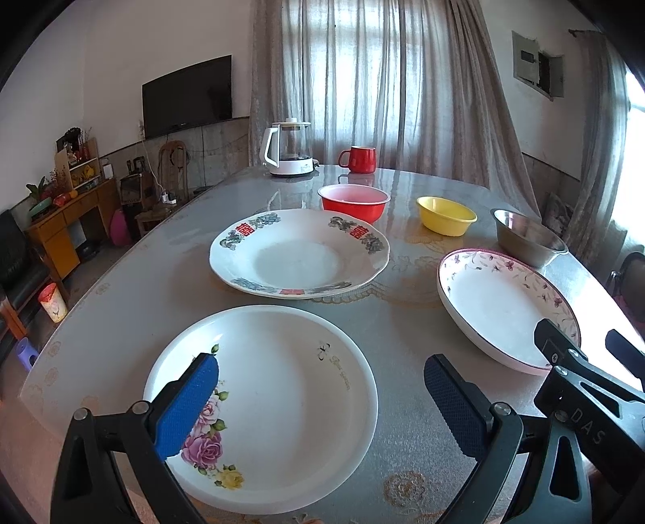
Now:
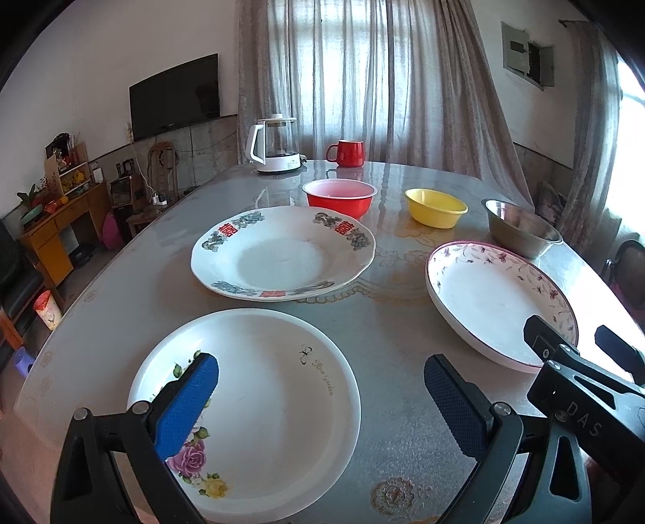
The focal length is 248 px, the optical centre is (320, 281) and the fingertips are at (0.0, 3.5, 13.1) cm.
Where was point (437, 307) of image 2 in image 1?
[448, 310]
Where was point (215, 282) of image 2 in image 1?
[235, 279]
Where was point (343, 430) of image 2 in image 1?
[360, 424]
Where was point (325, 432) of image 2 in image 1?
[342, 426]
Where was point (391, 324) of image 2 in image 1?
[403, 325]
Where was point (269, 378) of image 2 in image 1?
[286, 373]
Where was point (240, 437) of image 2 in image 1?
[257, 430]
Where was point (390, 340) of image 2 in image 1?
[402, 340]
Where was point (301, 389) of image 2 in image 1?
[319, 384]
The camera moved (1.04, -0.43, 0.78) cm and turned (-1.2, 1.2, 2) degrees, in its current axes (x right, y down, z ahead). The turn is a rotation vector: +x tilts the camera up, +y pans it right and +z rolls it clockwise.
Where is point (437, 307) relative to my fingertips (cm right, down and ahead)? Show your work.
In image 1: (448, 310)
Lens distortion: too large to triangulate
Depth by eye ≈ 19.7 cm
Right of the camera ≈ 10.1 cm
Down from the camera ≈ 2.3 cm
Offset = (right, down, depth) - fingertips = (10.1, 2.3, 19.7) - (0.0, 3.5, 13.1) = (10.1, -1.2, 6.6) cm
If I closed now, would that point be between the fingertips? no
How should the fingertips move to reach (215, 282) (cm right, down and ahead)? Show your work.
In image 1: (235, 279)
Lens distortion: too large to triangulate
Depth by eye ≈ 20.2 cm
Right of the camera ≈ -9.1 cm
Down from the camera ≈ 0.1 cm
Offset = (right, down, depth) - fingertips = (-9.1, 0.1, 20.2) - (0.0, 3.5, 13.1) = (-9.1, -3.4, 7.1) cm
If I closed now, would that point be between the fingertips? no
